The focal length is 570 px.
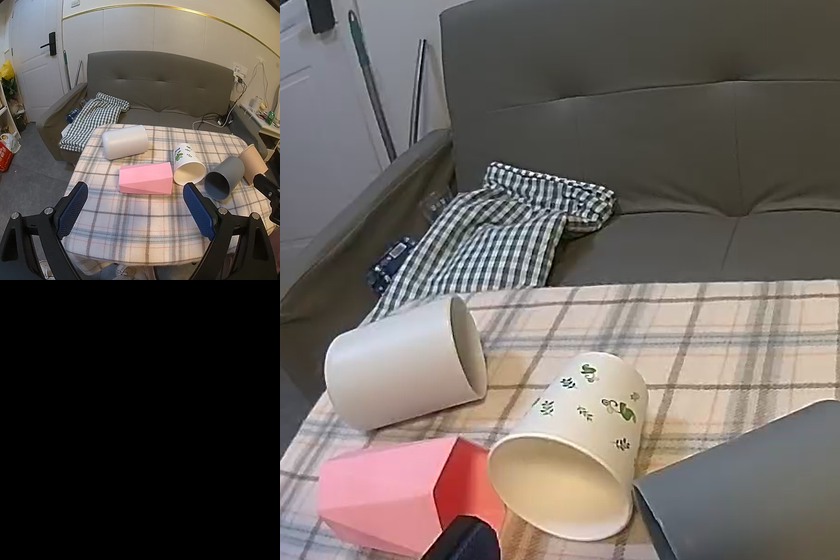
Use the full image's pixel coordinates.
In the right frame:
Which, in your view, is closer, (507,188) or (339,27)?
(507,188)

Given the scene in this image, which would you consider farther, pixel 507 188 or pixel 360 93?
pixel 360 93

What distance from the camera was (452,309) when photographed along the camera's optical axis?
0.380m

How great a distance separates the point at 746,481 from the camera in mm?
193

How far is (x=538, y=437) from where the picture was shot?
0.802ft

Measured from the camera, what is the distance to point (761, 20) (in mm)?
803

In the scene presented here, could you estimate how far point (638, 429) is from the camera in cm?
27.6

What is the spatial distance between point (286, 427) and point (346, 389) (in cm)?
119.2

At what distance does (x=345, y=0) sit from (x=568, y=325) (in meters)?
1.214

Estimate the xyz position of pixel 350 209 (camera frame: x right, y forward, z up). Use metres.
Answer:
(-0.406, 1.028, 0.139)

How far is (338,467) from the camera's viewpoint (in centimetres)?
28.6

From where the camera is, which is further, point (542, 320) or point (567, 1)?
point (567, 1)

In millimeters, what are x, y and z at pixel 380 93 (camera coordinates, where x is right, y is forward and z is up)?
(-468, 1315, 459)

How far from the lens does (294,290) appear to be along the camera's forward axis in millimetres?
861

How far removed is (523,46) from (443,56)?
0.631 ft

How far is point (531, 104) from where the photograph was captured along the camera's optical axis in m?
1.042

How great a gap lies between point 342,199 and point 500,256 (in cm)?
92.1
